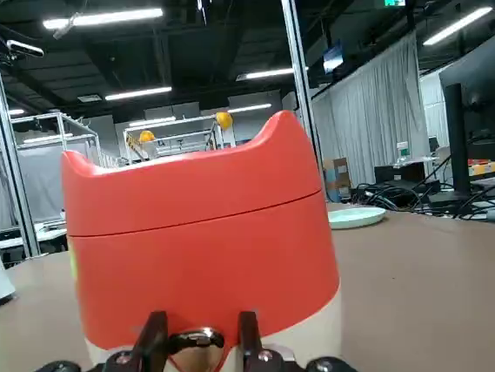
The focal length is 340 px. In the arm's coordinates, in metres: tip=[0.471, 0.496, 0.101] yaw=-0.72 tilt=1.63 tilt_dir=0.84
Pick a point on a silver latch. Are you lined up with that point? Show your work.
Silver latch: at (194, 341)
Going straight down, the gripper lands at: (206, 326)
Offset right in the image: about -0.006 m
Offset up in the image: about -0.004 m
Image right, in the arm's axes = (cos(yaw), sin(yaw)) = (cos(-0.72), sin(-0.72)) = (0.752, -0.659)
Image up, in the arm's axes = (-sin(yaw), cos(yaw)) = (0.659, 0.752)
Move = offset right * image right + offset up * image up = -0.006 * (0.752, -0.659) + (-0.004) * (0.659, 0.752) = (-0.007, 0.001) m
New position = tip + move = (0.471, 0.496) + (-0.007, 0.001) = (0.464, 0.497) m
Length of the move = sqrt((-0.007)^2 + 0.001^2) = 0.007 m
Lined up (within 0.02 m)? 0.007 < 0.02, so yes
